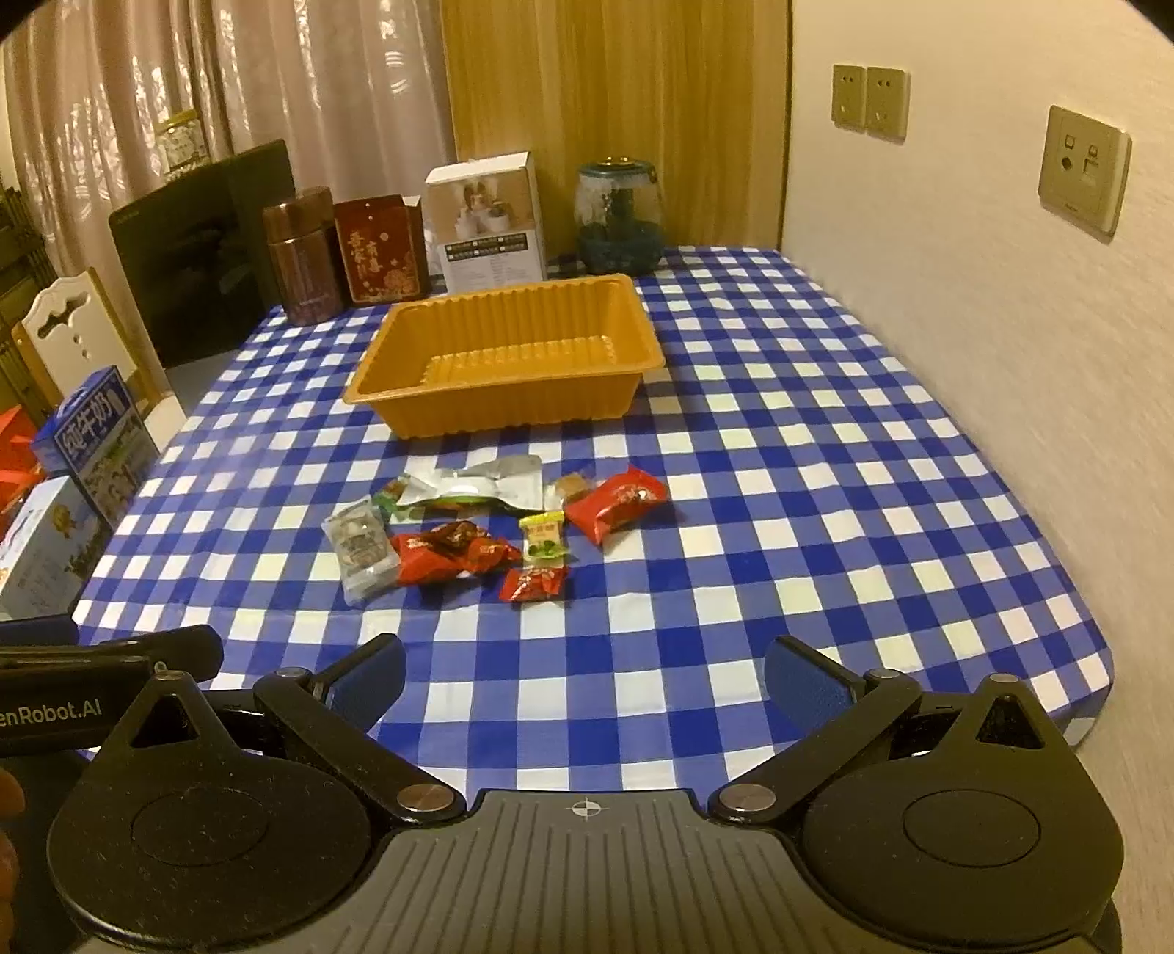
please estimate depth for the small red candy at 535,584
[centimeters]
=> The depth is 34 cm.
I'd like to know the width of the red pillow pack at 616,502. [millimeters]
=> Close to 35 mm.
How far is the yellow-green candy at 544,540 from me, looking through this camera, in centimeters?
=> Maybe 37 cm.
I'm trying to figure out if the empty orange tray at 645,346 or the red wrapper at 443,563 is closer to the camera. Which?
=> Should be the red wrapper.
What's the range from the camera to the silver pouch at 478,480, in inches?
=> Looks like 16 in.
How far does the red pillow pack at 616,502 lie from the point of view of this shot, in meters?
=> Maybe 0.37 m.
